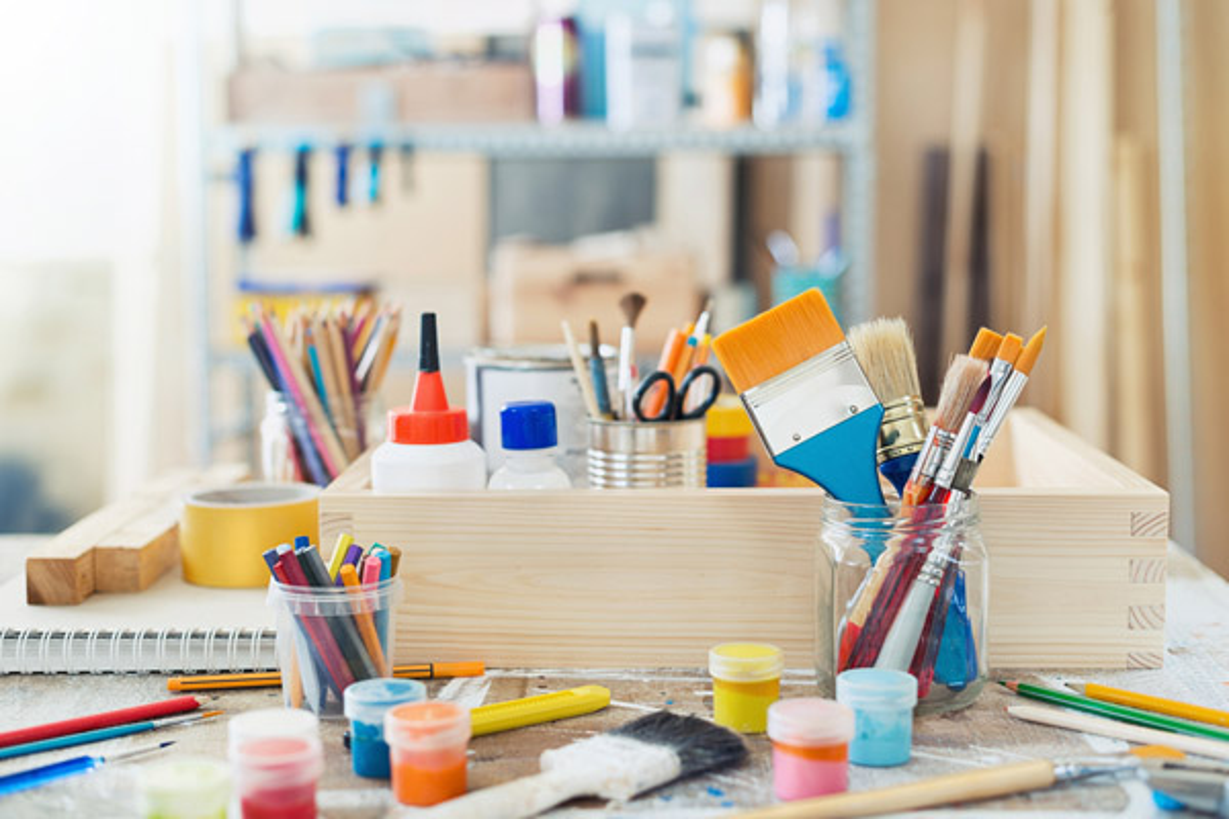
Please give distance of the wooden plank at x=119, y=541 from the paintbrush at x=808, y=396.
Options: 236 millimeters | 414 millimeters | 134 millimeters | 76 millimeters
414 millimeters
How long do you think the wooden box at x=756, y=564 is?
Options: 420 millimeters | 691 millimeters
420 millimeters
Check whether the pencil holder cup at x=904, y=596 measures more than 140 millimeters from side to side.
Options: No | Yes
No
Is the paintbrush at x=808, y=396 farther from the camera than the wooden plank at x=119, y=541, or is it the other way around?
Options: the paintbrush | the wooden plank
the wooden plank
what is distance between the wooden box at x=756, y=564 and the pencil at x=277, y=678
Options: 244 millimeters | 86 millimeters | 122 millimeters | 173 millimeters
244 millimeters
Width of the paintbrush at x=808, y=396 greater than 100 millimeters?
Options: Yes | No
No
